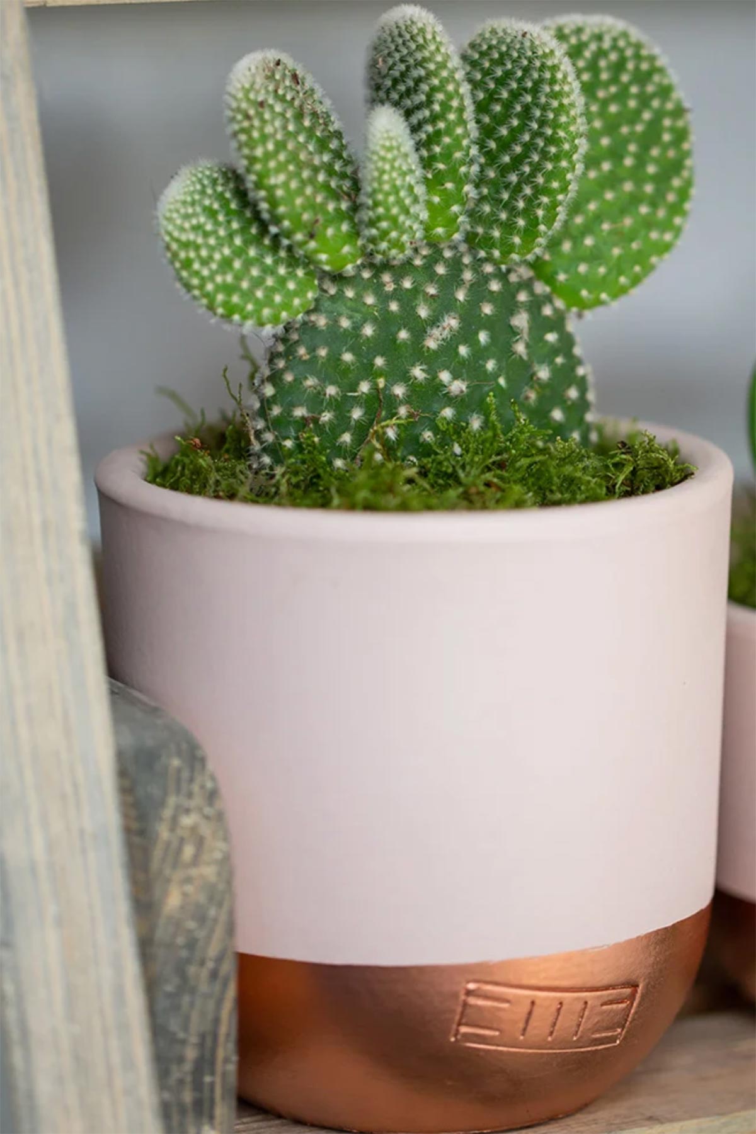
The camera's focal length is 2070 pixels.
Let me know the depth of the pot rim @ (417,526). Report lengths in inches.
9.8 in

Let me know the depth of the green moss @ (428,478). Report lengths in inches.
10.8 in

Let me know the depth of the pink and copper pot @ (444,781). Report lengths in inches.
10.1 in

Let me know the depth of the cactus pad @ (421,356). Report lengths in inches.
11.0 in

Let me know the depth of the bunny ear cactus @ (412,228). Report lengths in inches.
10.7 in

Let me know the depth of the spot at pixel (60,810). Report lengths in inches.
9.1 in

